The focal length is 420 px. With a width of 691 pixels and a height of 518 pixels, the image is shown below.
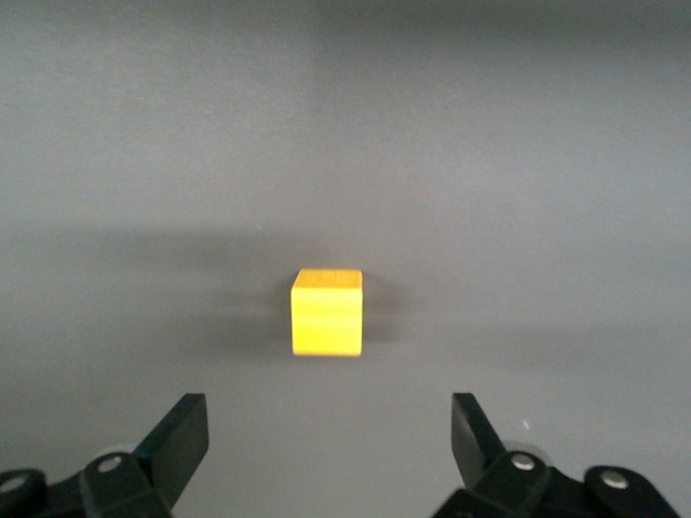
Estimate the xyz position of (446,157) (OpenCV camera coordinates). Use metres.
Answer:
(0.074, -0.078, 0.315)

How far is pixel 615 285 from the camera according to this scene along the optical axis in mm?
338

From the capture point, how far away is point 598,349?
0.35 meters

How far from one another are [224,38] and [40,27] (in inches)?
5.11

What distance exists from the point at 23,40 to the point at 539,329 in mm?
450

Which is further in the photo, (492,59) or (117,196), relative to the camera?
(117,196)

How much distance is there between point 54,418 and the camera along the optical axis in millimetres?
372

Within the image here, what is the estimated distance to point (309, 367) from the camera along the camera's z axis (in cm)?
35.8

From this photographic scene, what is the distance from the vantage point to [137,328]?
35.0 cm

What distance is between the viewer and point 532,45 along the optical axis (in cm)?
29.6

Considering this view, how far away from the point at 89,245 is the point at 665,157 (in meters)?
0.45

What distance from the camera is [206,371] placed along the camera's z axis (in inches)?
14.15

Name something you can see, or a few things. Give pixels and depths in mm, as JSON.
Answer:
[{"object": "block", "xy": [325, 312], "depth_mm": 288}]

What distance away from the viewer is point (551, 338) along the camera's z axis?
0.35m

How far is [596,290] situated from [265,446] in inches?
12.44

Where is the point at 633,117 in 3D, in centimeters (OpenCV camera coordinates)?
(21.1, -10.7, 30.7)

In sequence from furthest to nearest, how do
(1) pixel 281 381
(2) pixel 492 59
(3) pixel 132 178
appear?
(1) pixel 281 381 → (3) pixel 132 178 → (2) pixel 492 59

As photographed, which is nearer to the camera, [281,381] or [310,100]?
[310,100]
